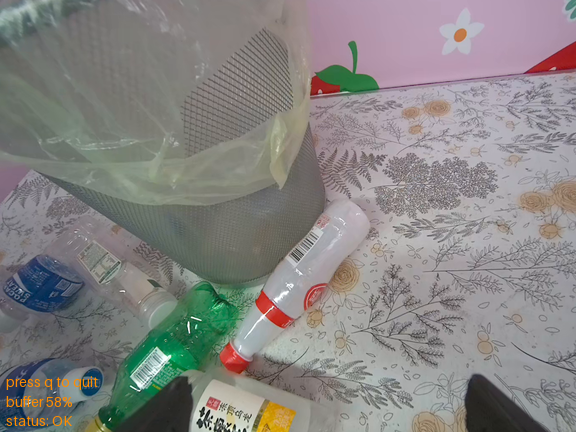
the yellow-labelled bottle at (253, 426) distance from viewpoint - 0.221 metres
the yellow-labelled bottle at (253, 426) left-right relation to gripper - left
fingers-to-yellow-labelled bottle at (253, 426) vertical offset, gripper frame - down 0.139 metres
